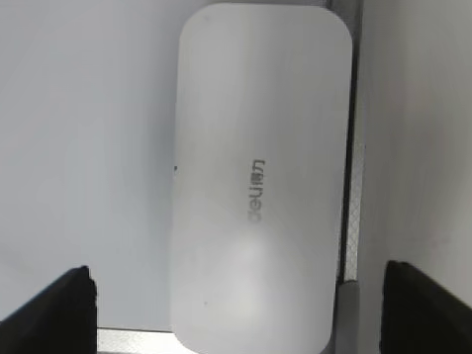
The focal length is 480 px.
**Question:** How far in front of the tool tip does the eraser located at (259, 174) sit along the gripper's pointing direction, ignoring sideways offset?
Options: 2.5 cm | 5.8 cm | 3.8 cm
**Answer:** 5.8 cm

